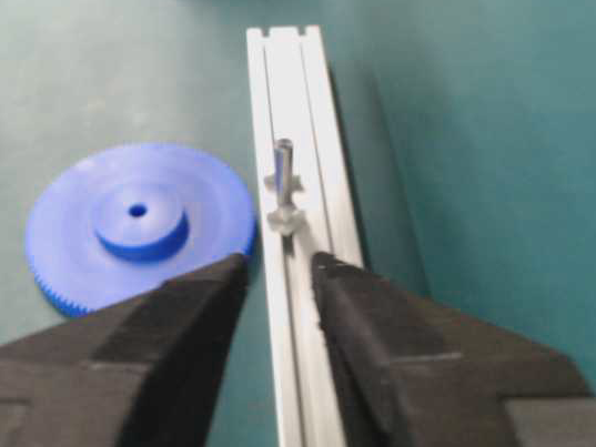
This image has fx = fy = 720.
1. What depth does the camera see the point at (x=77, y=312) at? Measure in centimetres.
42.8 centimetres.
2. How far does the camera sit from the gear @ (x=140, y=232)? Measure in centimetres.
44.6 centimetres.
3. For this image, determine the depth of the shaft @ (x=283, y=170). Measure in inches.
17.4 inches.
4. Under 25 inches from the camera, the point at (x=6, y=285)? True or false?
True.
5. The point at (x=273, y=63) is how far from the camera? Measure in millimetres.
572 millimetres.
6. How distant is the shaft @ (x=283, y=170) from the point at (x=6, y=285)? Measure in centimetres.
19.1 centimetres.
